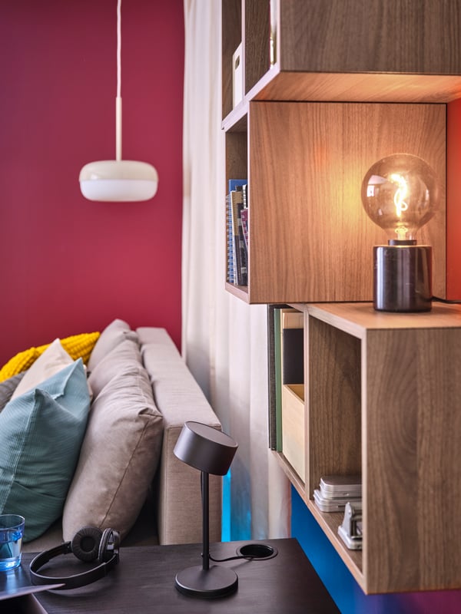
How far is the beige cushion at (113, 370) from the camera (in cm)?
233.6
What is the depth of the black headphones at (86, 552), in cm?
128.6
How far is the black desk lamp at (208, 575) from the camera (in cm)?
117.6
